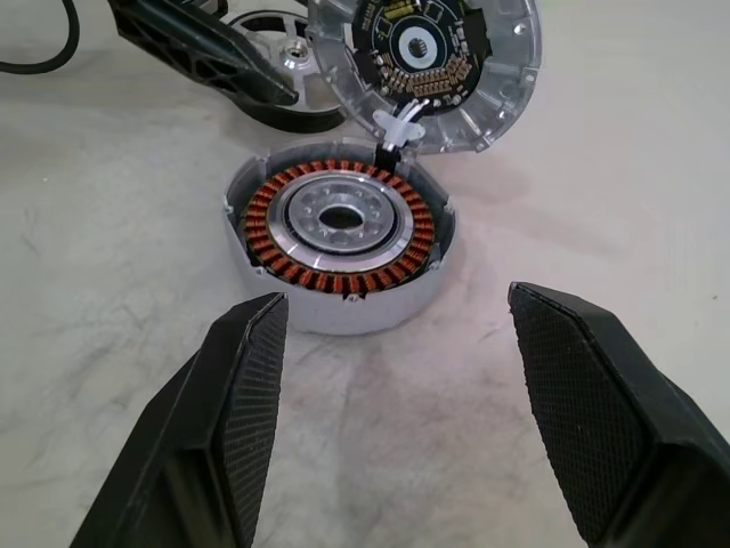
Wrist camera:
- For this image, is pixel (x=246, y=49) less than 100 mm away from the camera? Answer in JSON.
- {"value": false}
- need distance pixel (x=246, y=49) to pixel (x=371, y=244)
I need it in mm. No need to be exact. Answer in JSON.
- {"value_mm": 95}
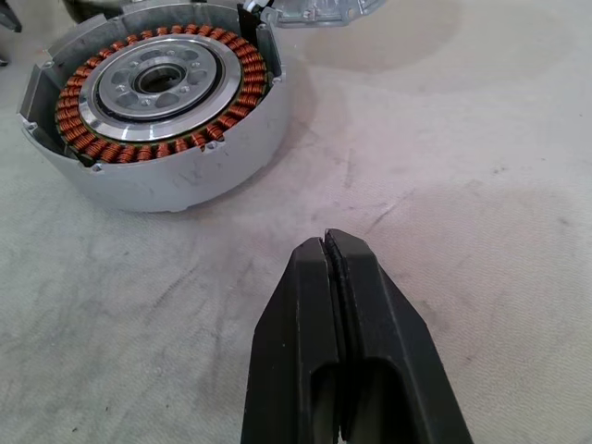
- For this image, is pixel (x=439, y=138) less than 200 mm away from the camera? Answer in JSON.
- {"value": true}
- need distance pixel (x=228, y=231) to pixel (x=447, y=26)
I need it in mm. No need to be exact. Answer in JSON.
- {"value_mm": 143}
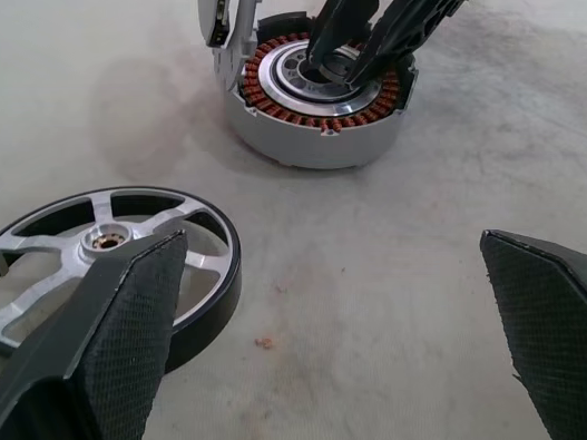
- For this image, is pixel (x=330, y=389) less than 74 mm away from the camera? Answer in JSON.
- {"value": false}
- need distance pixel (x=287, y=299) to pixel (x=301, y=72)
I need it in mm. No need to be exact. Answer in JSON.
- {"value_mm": 109}
